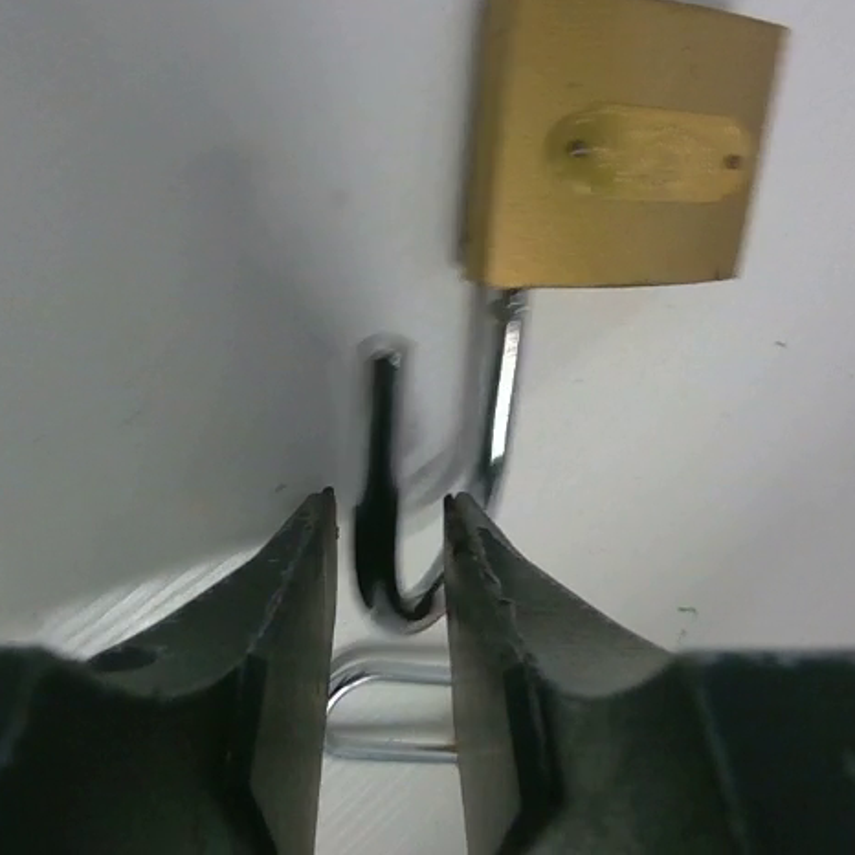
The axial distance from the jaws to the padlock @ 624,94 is 5 cm.
